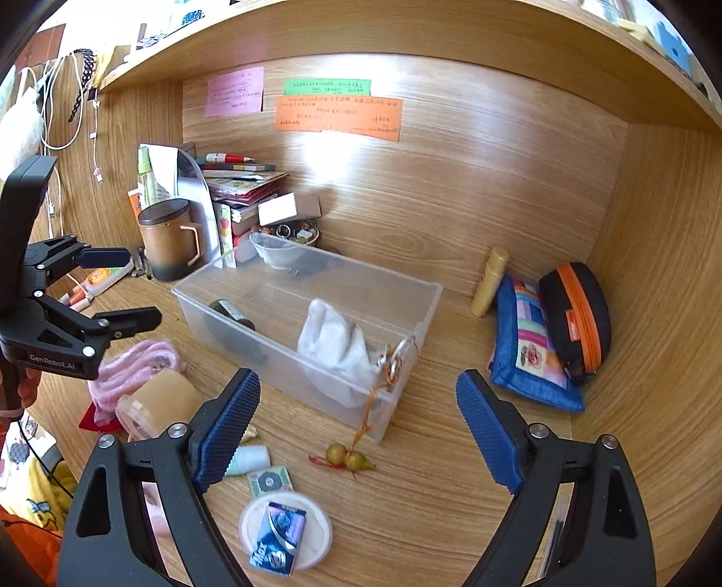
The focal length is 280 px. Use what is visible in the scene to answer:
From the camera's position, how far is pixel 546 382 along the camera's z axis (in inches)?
8.97

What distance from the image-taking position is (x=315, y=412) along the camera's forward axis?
0.247 meters

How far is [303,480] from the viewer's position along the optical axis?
0.191 m

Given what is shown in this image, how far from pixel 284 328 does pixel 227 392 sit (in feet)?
0.821

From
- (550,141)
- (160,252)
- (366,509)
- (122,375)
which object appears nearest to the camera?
(366,509)

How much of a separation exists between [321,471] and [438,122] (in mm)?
413

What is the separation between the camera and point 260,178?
372 millimetres

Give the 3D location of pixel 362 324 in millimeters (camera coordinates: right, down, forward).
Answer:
(8, 30, 350)

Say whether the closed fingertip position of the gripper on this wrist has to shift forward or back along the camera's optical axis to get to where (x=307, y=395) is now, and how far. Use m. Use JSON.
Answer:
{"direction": "forward", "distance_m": 0.107}

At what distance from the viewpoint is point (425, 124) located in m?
0.310

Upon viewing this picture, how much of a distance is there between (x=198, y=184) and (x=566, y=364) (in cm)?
51.9

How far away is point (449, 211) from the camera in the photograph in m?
0.366

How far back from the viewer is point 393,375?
19.5cm

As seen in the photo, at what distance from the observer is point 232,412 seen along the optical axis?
0.081m

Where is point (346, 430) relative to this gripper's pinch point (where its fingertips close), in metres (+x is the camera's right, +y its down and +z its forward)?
(-0.010, 0.082, 0.106)

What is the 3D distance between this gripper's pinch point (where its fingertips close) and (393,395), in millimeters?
65

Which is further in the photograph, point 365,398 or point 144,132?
point 144,132

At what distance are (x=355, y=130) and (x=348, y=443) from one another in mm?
390

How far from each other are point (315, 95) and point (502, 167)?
0.936 ft

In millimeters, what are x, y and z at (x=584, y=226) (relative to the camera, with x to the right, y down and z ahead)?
(319, -103, 283)

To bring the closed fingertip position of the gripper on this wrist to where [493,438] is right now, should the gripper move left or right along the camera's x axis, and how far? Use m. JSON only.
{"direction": "right", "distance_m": 0.042}

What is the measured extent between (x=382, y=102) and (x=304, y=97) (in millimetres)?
124

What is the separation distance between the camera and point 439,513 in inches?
6.78

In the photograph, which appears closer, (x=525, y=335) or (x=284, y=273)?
(x=525, y=335)

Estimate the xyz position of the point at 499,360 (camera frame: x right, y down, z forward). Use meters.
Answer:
(0.144, 0.060, 0.249)

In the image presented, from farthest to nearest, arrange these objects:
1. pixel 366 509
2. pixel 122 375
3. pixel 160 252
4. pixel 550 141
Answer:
pixel 160 252 > pixel 550 141 > pixel 122 375 > pixel 366 509

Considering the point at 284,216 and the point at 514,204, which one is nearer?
the point at 514,204
